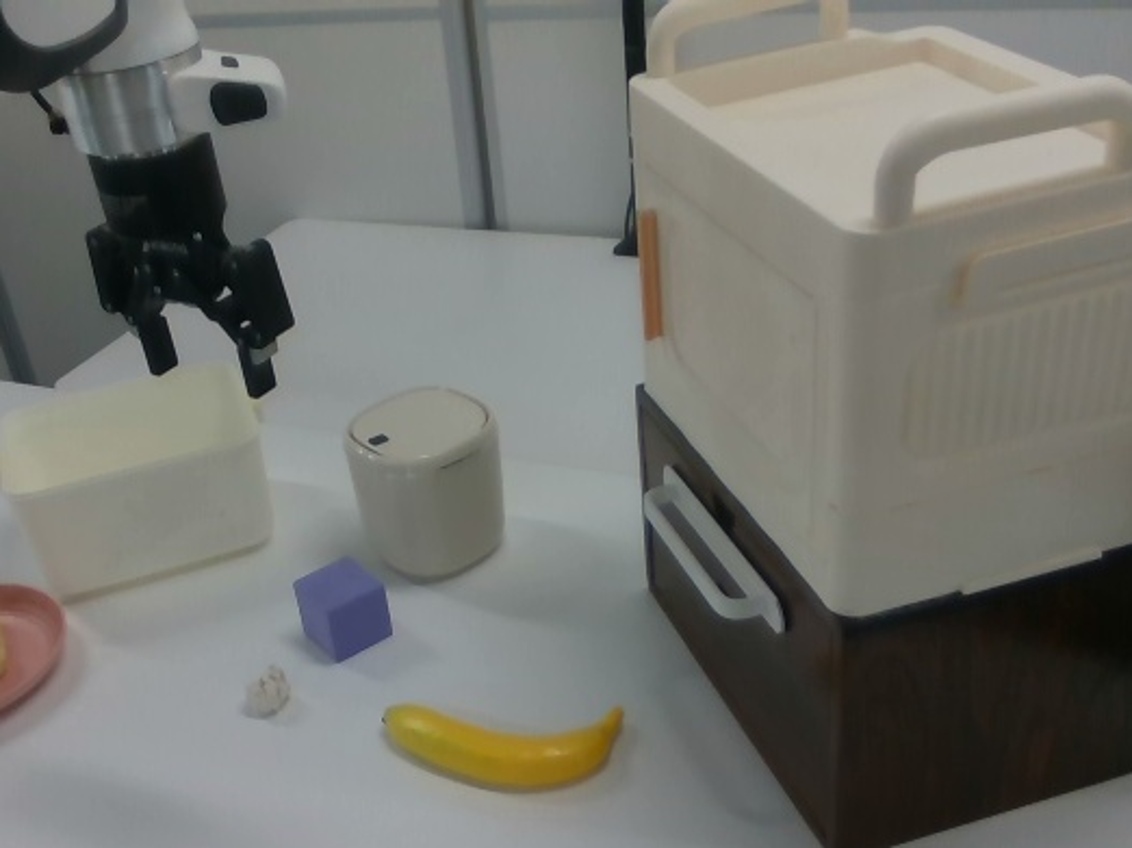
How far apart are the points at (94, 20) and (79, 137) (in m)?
0.098
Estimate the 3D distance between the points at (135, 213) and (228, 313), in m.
0.083
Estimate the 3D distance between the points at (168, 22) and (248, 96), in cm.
5.9
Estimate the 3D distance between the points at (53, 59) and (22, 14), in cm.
2.9
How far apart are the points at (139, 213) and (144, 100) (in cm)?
6.9
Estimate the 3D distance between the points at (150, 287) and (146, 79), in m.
0.148
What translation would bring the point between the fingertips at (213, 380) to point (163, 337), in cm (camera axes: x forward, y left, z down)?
1.3, 3.7, -3.1
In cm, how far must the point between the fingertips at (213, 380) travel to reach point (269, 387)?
5.4
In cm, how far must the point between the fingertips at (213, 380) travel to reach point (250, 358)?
5.6
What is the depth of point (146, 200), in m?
0.783
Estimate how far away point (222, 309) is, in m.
0.826
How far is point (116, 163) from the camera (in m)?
0.802
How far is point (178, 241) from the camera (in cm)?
81.7
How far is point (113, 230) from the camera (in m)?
0.808
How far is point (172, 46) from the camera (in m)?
0.748
